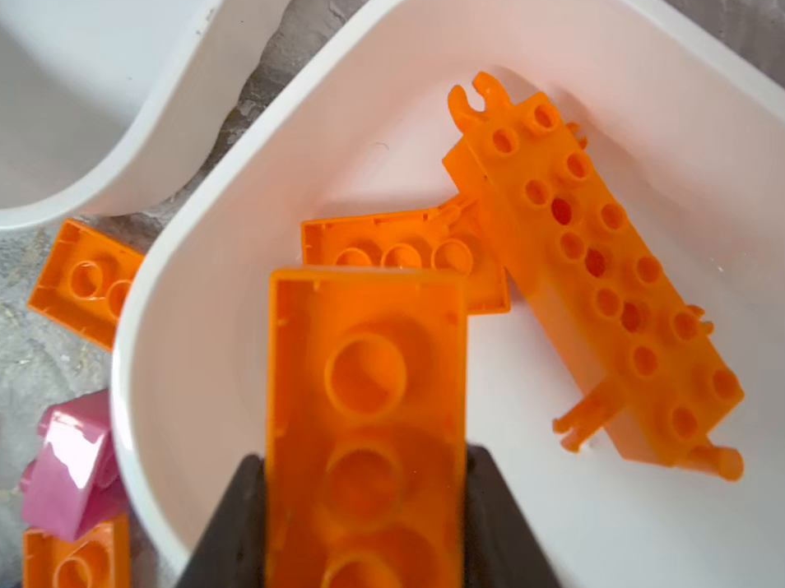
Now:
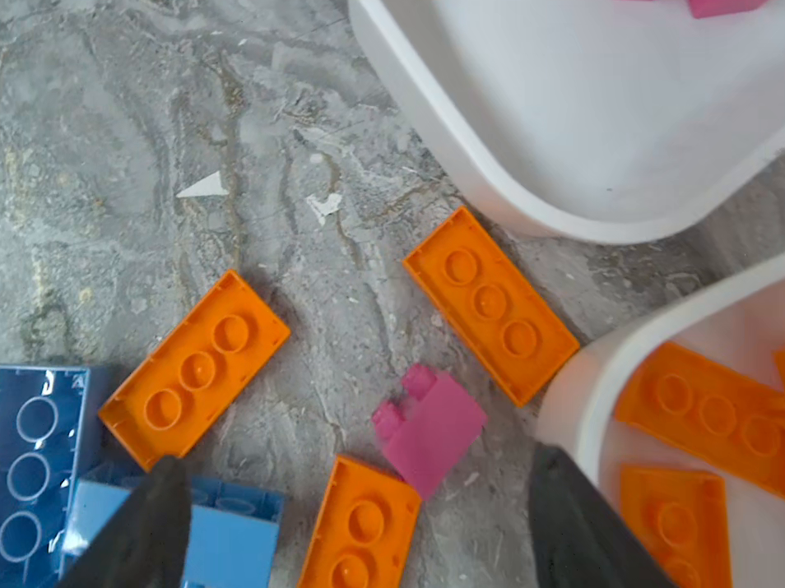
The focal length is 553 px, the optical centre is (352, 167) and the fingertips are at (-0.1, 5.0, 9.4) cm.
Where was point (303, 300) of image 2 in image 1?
out of view
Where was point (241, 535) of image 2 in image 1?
out of view
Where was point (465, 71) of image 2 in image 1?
[42, 72]
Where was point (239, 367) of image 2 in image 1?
out of view
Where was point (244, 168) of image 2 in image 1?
out of view
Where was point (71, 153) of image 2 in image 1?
out of view
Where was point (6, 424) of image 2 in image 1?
out of view
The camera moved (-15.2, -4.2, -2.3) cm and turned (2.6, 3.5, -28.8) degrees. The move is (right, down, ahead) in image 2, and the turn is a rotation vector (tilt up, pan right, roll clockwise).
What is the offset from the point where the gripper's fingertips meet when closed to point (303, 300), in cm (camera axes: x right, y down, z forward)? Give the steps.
Same point in image 1: out of view, so can't triangulate
Depth by eye ≈ 21.4 cm
Right of the camera ≈ -1.9 cm
Down from the camera ≈ 4.8 cm
From the fingertips = (right, down, depth) - fingertips = (-1.9, 4.8, 21.4) - (-0.1, 5.0, 9.4) = (-1.8, -0.2, 12.0) cm
Between the fingers? no
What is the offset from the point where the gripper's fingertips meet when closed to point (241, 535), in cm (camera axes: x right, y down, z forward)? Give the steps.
Same point in image 1: out of view, so can't triangulate
Depth by eye ≈ 16.8 cm
Right of the camera ≈ -3.3 cm
Down from the camera ≈ 10.5 cm
From the fingertips = (right, down, depth) - fingertips = (-3.3, 10.5, 16.8) - (-0.1, 5.0, 9.4) = (-3.2, 5.5, 7.4) cm
Between the fingers? no
